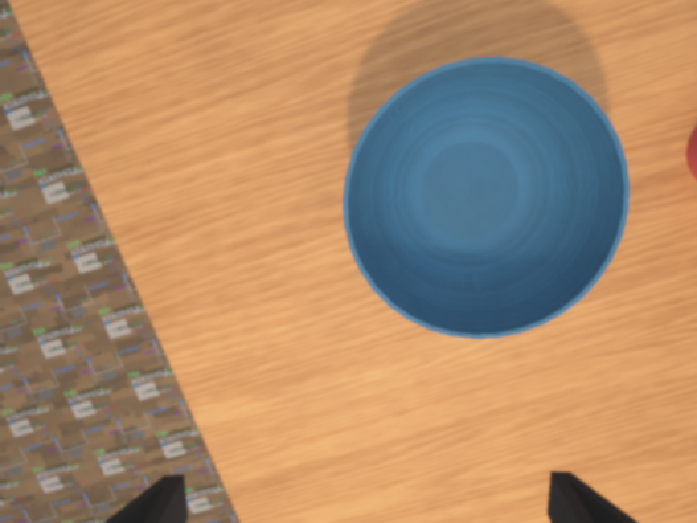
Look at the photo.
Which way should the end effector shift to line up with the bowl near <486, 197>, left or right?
Right.
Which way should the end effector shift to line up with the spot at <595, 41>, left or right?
Right.
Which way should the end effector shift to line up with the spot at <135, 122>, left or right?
Left.
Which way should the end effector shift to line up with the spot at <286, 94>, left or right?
Left.
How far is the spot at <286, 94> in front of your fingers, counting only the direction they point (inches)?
10.7 in.
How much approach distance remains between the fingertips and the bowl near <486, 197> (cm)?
26.6 cm.
